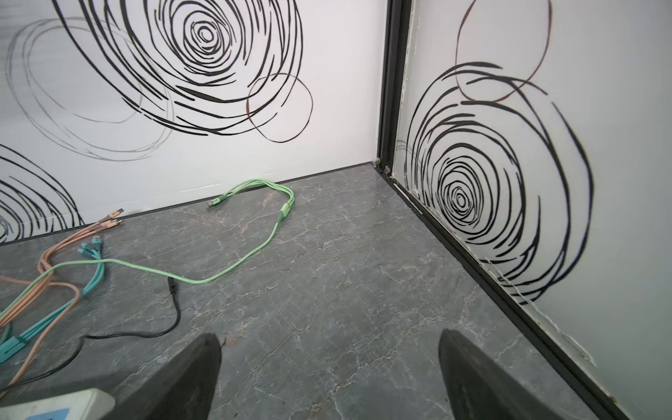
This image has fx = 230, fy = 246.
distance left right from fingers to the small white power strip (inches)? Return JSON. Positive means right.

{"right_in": -7.5}

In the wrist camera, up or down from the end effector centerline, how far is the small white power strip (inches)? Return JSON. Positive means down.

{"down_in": 5.1}

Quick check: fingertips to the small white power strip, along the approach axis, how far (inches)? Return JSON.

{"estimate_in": 1.6}

